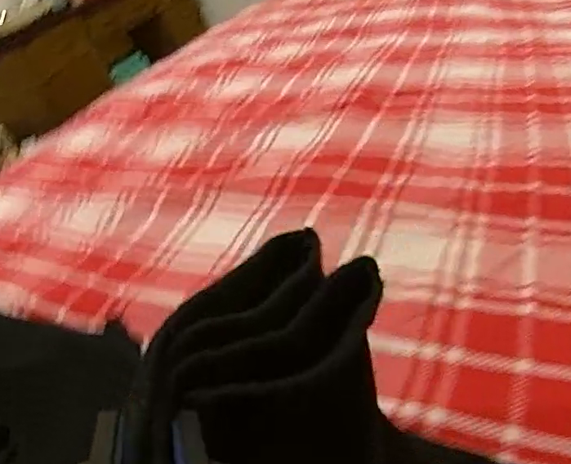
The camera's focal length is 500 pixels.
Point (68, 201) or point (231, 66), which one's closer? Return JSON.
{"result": "point (68, 201)"}
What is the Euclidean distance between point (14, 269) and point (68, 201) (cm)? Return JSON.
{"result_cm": 11.9}
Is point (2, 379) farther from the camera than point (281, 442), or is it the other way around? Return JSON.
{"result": "point (2, 379)"}
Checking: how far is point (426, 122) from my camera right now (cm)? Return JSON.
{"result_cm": 47.2}
